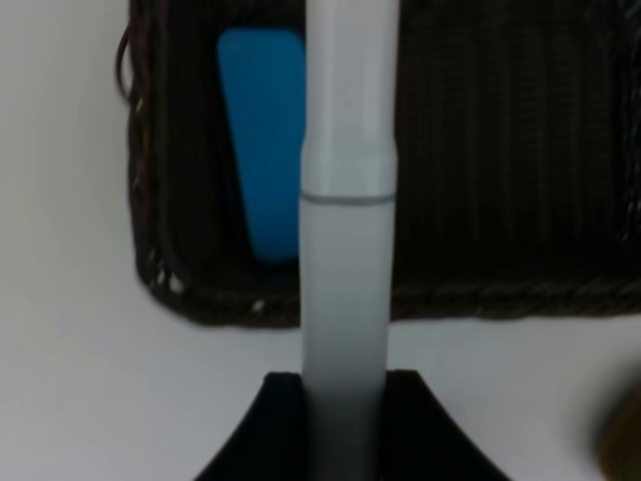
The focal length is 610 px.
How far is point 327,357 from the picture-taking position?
104 millimetres

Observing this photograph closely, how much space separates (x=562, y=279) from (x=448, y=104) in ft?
0.405

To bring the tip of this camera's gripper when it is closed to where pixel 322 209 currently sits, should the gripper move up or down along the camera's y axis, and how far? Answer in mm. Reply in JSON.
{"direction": "up", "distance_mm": 36}

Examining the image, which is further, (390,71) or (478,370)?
(478,370)

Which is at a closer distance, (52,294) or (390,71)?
(390,71)

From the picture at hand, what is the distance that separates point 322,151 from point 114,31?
257 millimetres

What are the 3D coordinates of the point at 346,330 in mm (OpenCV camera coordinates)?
(3, 15, 103)

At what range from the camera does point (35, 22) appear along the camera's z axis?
308 mm

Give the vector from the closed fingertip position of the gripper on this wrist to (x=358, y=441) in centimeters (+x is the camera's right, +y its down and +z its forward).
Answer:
(0.2, 0.4, -1.9)

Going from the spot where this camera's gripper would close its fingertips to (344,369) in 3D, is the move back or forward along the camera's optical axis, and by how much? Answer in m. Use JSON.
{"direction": "back", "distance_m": 0.019}

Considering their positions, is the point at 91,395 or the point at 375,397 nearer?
the point at 375,397

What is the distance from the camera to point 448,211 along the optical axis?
33.0 centimetres

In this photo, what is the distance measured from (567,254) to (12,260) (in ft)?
0.927

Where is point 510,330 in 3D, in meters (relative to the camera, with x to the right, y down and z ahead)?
(0.103, 0.049, 0.342)

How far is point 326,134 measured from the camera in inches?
3.87

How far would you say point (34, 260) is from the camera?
0.997 feet

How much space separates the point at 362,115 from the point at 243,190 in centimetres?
18.2

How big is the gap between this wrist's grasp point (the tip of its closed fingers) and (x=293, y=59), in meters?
0.194

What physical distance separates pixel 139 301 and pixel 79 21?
0.475 ft

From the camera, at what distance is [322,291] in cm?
10.3

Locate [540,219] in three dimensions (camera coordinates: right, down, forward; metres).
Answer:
(0.118, -0.013, 0.337)

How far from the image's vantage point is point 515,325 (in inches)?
13.48

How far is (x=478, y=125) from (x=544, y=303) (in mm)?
124

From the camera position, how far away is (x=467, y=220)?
1.085ft

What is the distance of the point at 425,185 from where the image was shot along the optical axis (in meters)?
0.329
